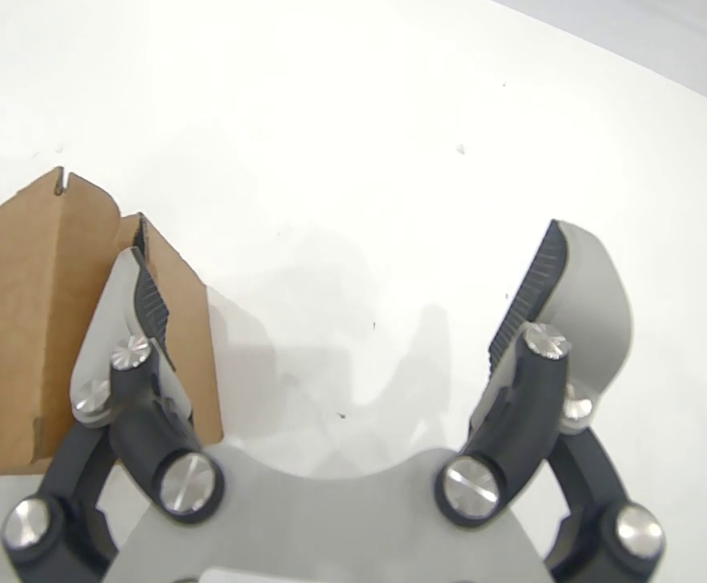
- How far back is point x=498, y=157 relative to point x=402, y=361, as seen by the camera?
- 5.2 cm
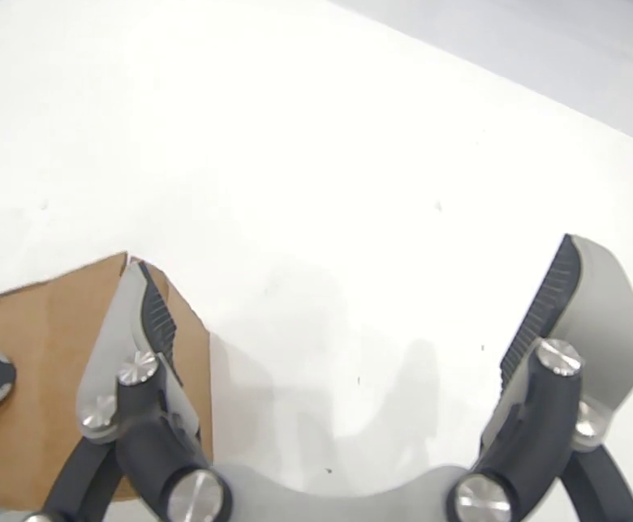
- How far back is point x=293, y=27 relative to point x=543, y=401, as seen by the camera?
- 32.7 cm
